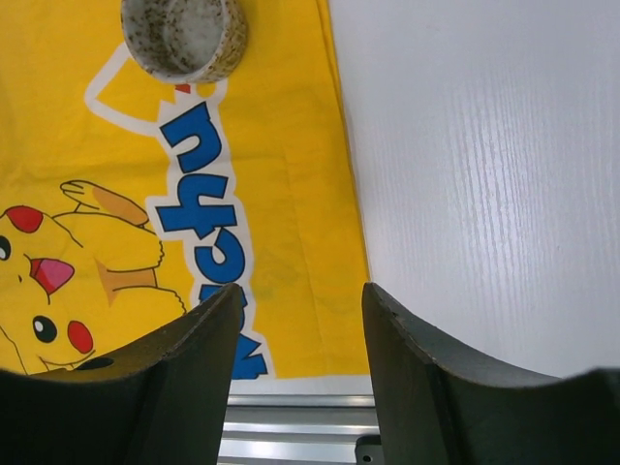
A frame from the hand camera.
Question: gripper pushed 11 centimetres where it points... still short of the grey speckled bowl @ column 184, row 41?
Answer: Yes

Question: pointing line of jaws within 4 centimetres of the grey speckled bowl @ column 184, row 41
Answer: No

